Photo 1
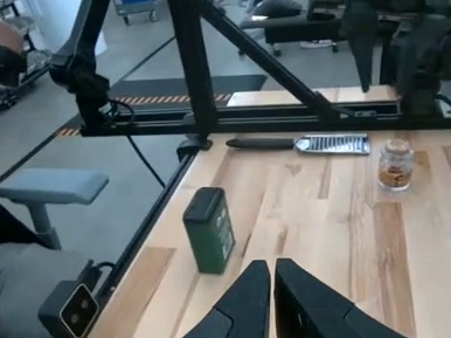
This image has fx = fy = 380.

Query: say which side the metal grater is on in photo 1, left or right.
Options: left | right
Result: right
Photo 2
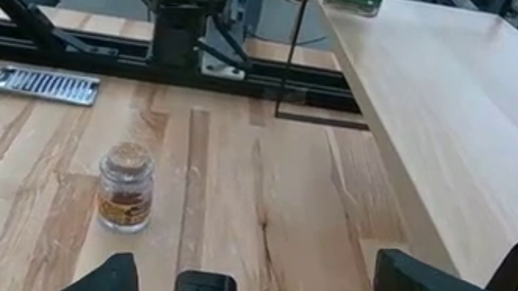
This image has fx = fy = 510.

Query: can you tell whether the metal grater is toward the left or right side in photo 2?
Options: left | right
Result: left
